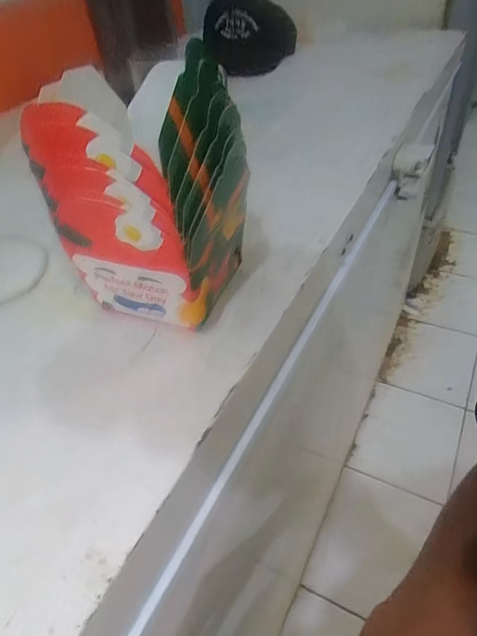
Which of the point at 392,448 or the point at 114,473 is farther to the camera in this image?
the point at 392,448

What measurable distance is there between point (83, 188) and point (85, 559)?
0.20 meters

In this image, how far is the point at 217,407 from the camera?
295mm

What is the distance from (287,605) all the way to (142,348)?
0.83m

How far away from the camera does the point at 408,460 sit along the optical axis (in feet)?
3.80

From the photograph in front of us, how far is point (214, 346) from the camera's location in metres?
0.34

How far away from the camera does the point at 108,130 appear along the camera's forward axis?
0.23 m

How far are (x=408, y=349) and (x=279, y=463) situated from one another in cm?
58.3

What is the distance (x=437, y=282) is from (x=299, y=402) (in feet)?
2.55

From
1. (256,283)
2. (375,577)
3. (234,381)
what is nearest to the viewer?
(234,381)

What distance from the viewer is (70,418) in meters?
0.30

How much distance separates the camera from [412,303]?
5.060ft

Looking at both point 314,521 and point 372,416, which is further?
point 372,416

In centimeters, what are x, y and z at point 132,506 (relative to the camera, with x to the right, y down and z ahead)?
(-5.9, 10.6, 24.9)

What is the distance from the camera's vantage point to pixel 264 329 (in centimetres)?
34.6

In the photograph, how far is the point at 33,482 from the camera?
0.26 m

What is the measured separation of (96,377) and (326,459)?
92.9 centimetres

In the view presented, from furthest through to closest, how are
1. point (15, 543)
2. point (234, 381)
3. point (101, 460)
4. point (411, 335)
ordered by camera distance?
point (411, 335) > point (234, 381) > point (101, 460) > point (15, 543)

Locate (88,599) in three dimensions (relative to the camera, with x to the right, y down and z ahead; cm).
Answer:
(-7.3, 13.6, 21.5)

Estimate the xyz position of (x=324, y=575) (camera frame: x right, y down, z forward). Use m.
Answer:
(0.185, 0.554, 0.957)

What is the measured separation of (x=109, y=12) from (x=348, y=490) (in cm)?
106.0

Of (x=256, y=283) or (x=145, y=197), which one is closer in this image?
(x=145, y=197)

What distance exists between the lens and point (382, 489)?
3.621 feet
